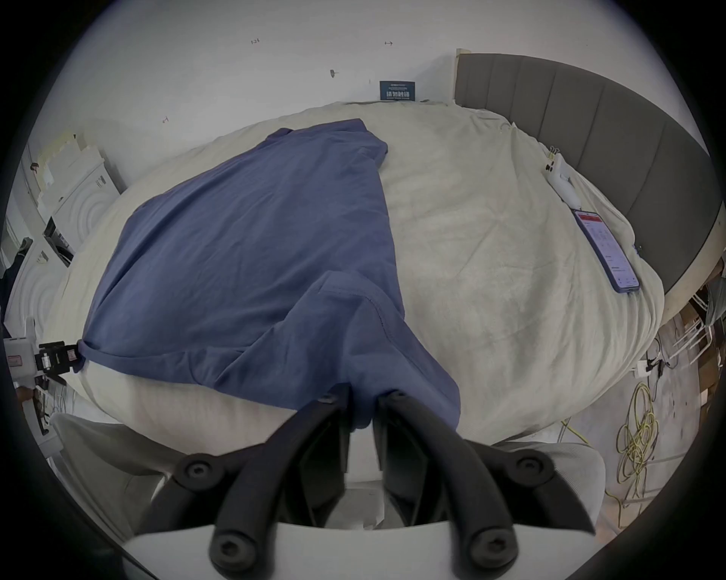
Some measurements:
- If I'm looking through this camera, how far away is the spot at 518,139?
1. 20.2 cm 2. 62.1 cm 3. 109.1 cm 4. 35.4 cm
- 4. 35.4 cm
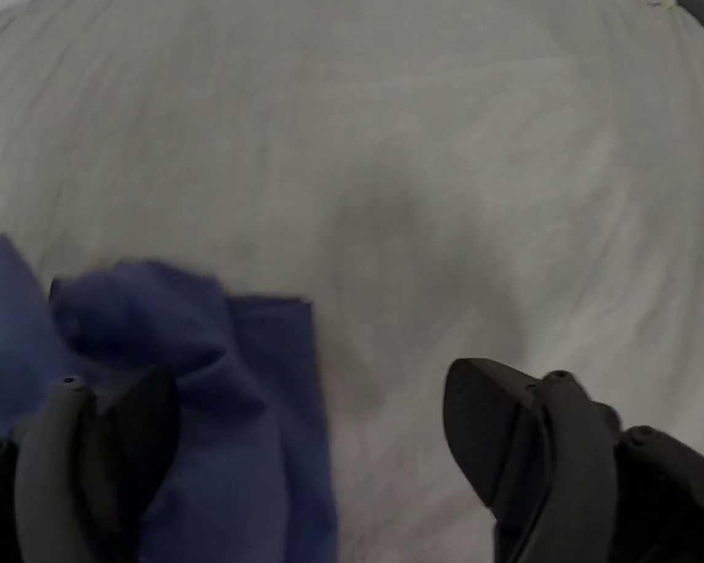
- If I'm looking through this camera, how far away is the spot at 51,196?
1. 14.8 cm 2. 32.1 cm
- 1. 14.8 cm
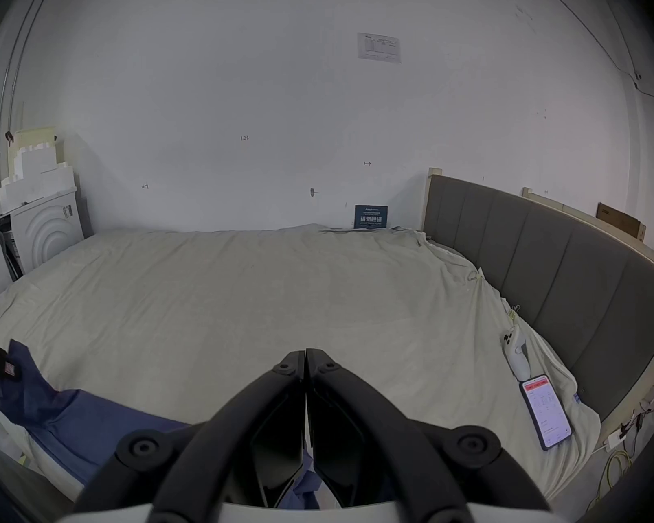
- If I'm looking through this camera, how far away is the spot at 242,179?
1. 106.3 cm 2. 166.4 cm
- 1. 106.3 cm
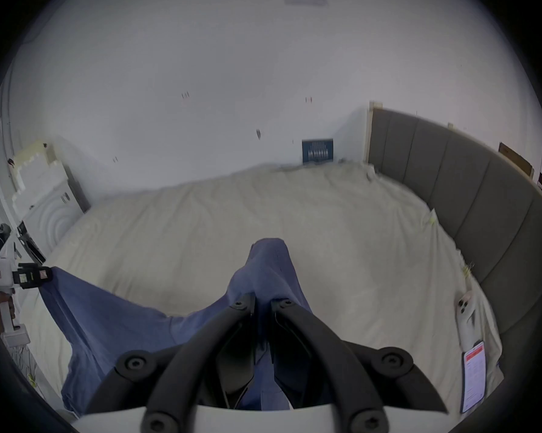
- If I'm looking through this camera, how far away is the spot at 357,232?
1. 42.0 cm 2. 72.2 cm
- 1. 42.0 cm
